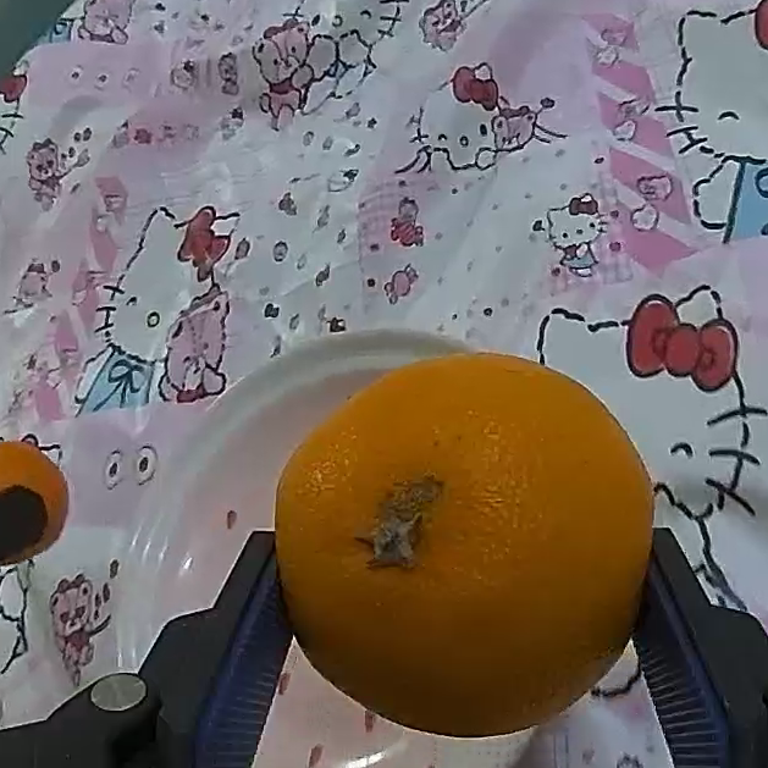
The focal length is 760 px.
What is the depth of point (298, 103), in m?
0.43
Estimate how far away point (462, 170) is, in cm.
33.6
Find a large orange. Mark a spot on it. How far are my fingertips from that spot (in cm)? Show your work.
Where the fingertips would meet: at (467, 564), depth ≈ 12.9 cm
Large orange: at (467, 515), depth ≈ 9.8 cm
Forward = object depth - fingertip depth = 9.8 - 12.9 = -3.1 cm
Right of the fingertips ≈ 0.0 cm
Down from the fingertips ≈ -1.6 cm
Distance = sqrt(forward^2 + right^2 + down^2) = sqrt((-3.1)^2 + 0.0^2 + (-1.6)^2) = 3.5 cm
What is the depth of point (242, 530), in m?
0.30
